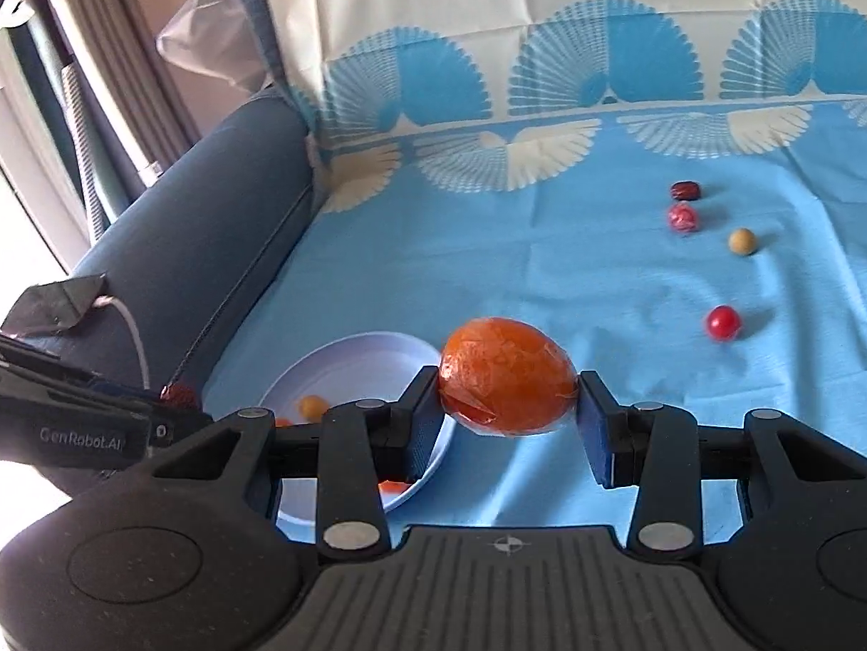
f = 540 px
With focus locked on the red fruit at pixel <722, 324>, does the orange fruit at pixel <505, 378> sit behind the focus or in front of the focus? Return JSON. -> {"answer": "in front of the focus"}
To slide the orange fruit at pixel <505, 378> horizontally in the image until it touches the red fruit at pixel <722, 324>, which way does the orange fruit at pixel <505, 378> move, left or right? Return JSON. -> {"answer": "right"}
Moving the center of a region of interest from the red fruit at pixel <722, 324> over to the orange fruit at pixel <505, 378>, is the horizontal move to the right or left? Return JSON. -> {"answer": "left"}
